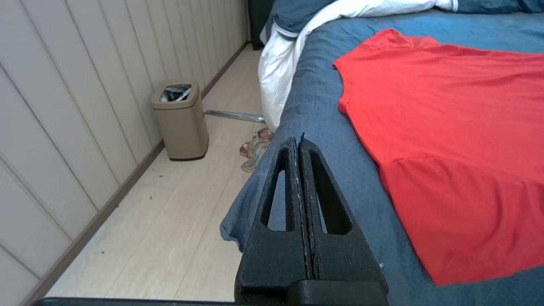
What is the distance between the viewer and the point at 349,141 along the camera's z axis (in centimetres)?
36.6

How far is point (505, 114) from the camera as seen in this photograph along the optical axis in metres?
0.392

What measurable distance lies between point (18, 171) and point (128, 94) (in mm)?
418

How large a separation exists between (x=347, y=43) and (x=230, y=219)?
48.4 centimetres

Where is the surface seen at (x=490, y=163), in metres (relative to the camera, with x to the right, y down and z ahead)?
(0.268, 0.008, 0.334)

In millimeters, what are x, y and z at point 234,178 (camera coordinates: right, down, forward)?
(-146, 84, 1099)

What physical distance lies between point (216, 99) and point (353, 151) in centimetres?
128.6

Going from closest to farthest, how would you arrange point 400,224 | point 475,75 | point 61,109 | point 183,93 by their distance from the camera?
point 400,224 → point 475,75 → point 61,109 → point 183,93

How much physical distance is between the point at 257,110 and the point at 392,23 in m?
0.826

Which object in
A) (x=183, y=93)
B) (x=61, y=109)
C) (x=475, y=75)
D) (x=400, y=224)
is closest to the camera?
(x=400, y=224)

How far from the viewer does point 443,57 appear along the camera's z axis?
1.767 feet

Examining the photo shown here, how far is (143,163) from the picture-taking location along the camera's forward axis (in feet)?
3.637

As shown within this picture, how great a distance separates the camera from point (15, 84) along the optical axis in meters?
0.646

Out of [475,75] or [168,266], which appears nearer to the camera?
[475,75]

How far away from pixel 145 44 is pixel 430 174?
1.067m

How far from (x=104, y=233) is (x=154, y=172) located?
0.288 m

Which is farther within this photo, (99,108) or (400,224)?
(99,108)

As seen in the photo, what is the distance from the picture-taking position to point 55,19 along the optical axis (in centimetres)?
70.4

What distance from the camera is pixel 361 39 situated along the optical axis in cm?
65.8

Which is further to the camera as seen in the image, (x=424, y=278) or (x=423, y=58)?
(x=423, y=58)

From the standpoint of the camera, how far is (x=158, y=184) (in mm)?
1067

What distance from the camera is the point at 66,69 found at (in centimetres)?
75.6

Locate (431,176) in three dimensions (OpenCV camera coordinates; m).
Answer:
(0.190, 0.023, 0.326)
